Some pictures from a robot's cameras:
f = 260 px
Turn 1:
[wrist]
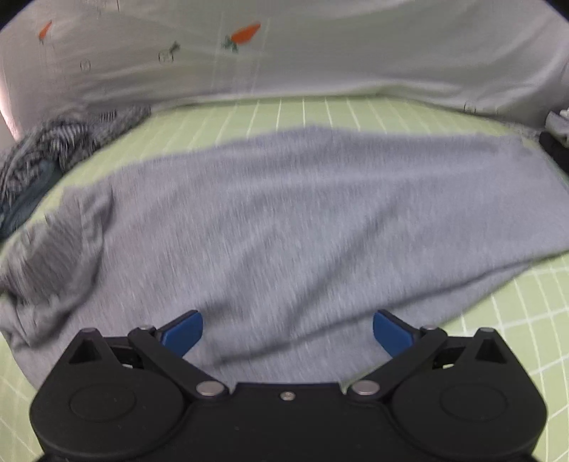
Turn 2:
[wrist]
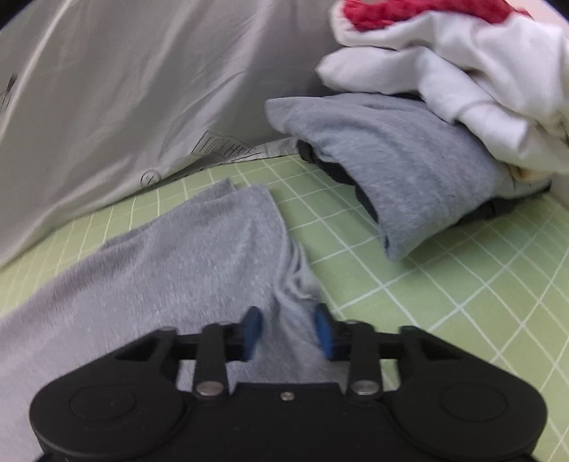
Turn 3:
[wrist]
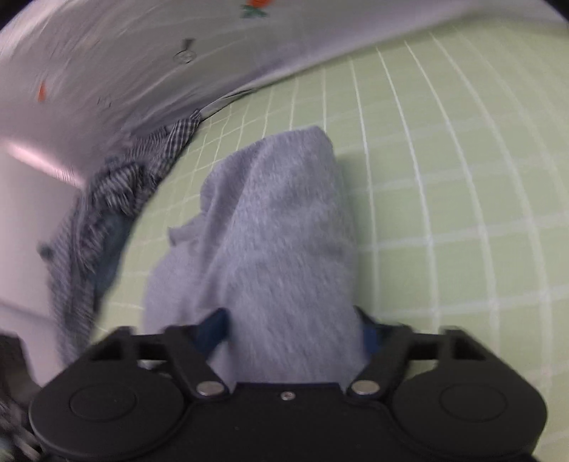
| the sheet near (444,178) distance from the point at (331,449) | 8 inches. |
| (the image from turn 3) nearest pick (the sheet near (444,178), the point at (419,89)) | The sheet near (444,178). |
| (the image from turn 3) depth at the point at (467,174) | 6 inches. |
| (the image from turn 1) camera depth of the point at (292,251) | 7 inches. |
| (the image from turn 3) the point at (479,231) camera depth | 6 inches. |
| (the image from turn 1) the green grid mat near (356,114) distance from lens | 14 inches. |
